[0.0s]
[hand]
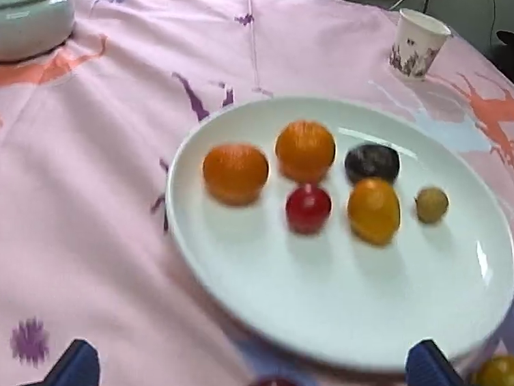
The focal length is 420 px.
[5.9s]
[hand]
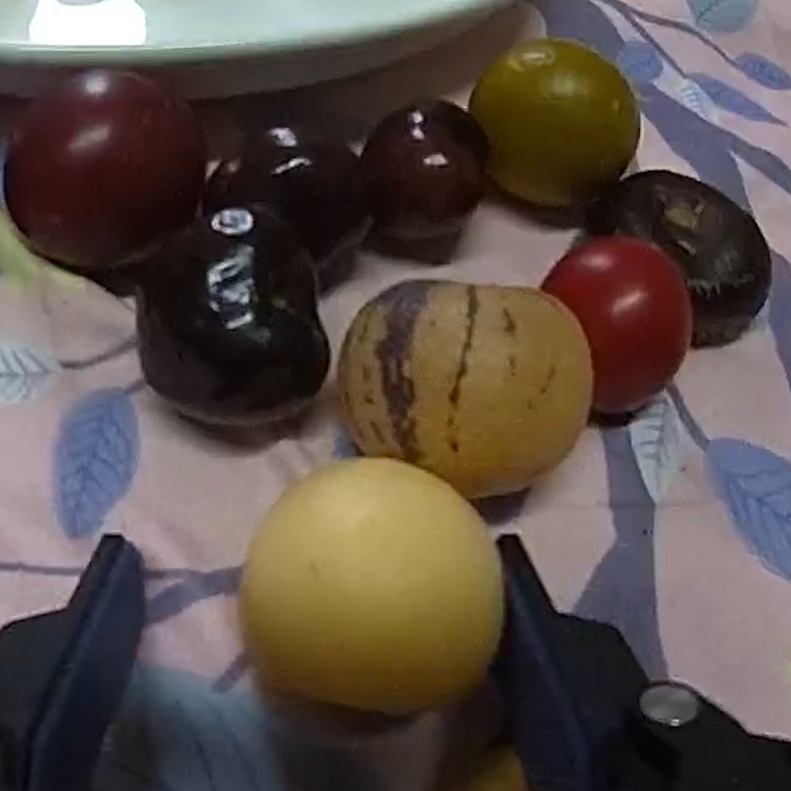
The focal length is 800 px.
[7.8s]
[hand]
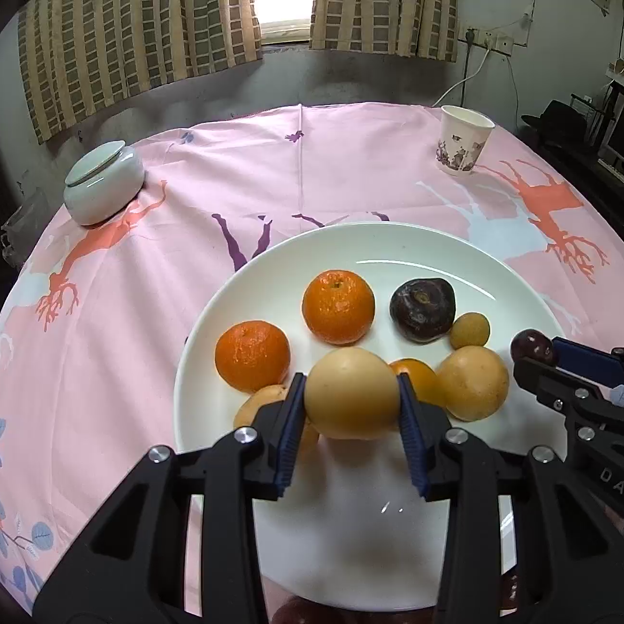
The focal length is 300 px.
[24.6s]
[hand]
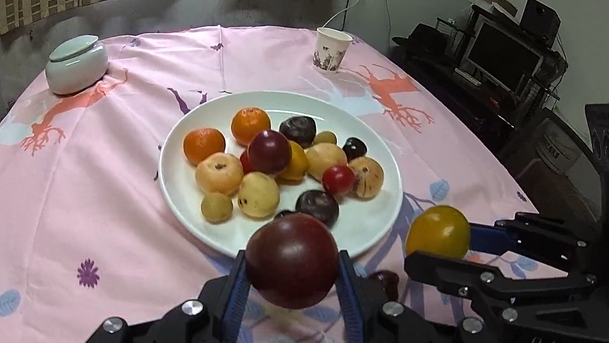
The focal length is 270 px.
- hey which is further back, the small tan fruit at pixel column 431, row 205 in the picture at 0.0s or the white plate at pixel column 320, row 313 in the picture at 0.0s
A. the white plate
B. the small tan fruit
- B
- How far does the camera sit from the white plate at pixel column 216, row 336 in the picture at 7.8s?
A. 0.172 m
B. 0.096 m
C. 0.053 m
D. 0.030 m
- A
